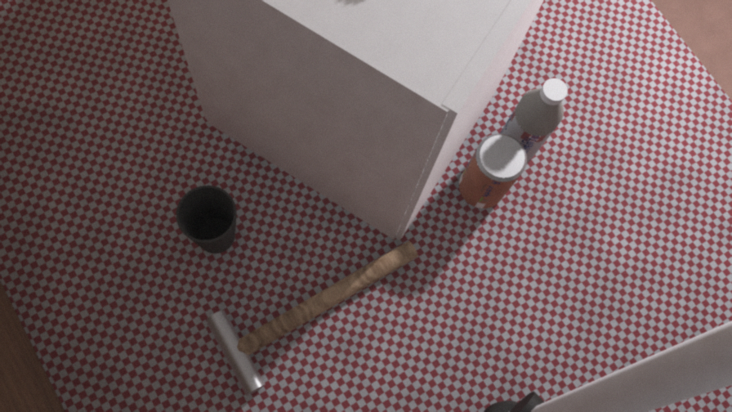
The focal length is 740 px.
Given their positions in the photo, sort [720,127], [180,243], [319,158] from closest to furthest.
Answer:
[319,158] < [180,243] < [720,127]

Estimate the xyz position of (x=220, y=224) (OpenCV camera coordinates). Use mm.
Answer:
(-199, 25, 1013)

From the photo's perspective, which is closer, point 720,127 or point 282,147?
point 282,147

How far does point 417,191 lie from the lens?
0.836 metres

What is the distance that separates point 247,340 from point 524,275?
38.6cm

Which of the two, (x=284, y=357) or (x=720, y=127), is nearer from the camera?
(x=284, y=357)

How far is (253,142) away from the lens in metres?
1.016

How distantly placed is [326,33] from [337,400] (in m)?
0.508

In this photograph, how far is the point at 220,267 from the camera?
99.9cm

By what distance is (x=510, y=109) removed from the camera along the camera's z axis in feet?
3.616

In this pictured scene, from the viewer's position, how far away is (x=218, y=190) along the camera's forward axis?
3.050ft

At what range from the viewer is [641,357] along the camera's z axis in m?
1.004

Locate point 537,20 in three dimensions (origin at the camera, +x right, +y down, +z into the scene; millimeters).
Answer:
(267, -288, 1152)

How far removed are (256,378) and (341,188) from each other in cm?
26.5

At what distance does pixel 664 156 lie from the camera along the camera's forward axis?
109.7cm

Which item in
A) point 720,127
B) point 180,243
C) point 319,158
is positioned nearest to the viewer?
point 319,158

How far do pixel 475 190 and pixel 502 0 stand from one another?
1.216 ft

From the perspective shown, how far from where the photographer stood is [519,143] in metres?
0.953

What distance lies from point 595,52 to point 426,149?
0.548 meters

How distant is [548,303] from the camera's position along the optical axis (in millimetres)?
1017

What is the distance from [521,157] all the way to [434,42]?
0.338 meters

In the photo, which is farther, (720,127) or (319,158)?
(720,127)

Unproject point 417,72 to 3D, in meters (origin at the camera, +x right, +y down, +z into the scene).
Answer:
(0.045, -0.115, 0.640)
